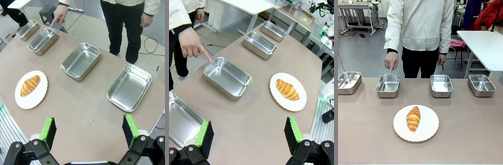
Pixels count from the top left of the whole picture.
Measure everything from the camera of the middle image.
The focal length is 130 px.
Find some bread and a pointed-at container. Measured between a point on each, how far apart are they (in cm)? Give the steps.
Bread: pixel (287, 89), depth ≈ 59.5 cm
Pointed-at container: pixel (228, 77), depth ≈ 57.7 cm
Gap in the image plane ≈ 28.7 cm
Depth gap = 59.5 - 57.7 = 1.8 cm
Straight-line distance = √(gap in the image plane² + depth gap²) = √(28.7² + 1.8²) = 28.8 cm
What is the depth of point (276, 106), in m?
0.57
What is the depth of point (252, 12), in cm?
104.7
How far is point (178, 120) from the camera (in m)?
0.42
